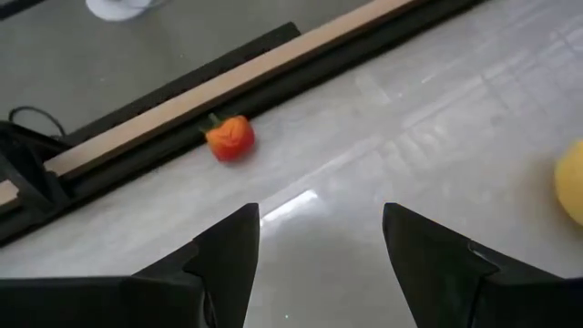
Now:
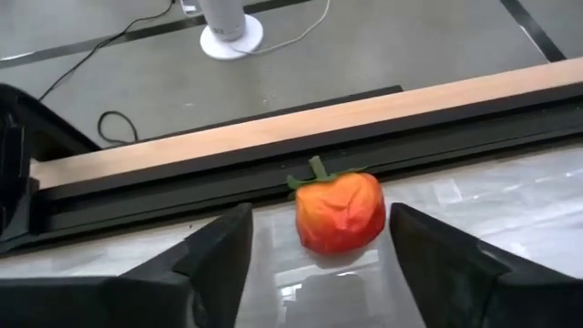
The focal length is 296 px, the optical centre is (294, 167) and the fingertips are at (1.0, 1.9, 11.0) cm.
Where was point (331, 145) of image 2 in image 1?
[223, 102]
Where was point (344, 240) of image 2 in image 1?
[233, 150]
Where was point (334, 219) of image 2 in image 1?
[225, 143]
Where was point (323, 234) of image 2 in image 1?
[223, 151]
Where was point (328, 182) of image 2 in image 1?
[218, 126]
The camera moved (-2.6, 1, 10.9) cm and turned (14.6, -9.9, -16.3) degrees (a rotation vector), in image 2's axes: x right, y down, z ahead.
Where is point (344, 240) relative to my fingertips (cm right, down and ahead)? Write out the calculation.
Match in image 1: (233, 150)
Lens distortion: small
With the camera's turn undone = (233, 150) rotated by (-14.6, 9.9, 16.3) degrees = (281, 216)
Shift in x = 281 - 344 = -63 px
Pixels from centre = 281 - 294 = -13 px
Depth = (focal length * move right - pixels from centre * move ahead) / shift = (296 * (-2.6) - (-13) * 10.9) / (-63) = (-769.6 - (-141.7)) / (-63) = -627.9 / (-63) = 10.0 cm
Right of the camera = (x - centre x) * depth / focal length = (344 - 294) * 10.0 / 296 = 1.7 cm
Down from the camera = (y - centre y) * depth / focal length = (240 - 167) * 10.0 / 296 = 2.5 cm
Offset = (right, down, depth) - fingertips = (1.7, 2.5, 10.0) - (1.0, 1.9, 11.0) = (0.7, 0.6, -1.0) cm
Between the fingers? yes
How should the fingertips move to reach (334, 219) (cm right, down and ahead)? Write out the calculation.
Match in image 1: (225, 143)
Lens distortion: small
With the camera's turn undone = (225, 143) rotated by (-14.6, 9.9, 16.3) degrees = (275, 207)
Shift in x = 275 - 334 = -59 px
Pixels from centre = 275 - 294 = -19 px
Depth = (focal length * move right - pixels from centre * move ahead) / shift = (296 * (-2.6) - (-19) * 10.9) / (-59) = (-769.6 - (-207.1)) / (-59) = -562.5 / (-59) = 9.5 cm
Right of the camera = (x - centre x) * depth / focal length = (334 - 294) * 9.5 / 296 = 1.3 cm
Down from the camera = (y - centre y) * depth / focal length = (219 - 167) * 9.5 / 296 = 1.7 cm
Offset = (right, down, depth) - fingertips = (1.3, 1.7, 9.5) - (1.0, 1.9, 11.0) = (0.3, -0.2, -1.5) cm
Between the fingers? yes
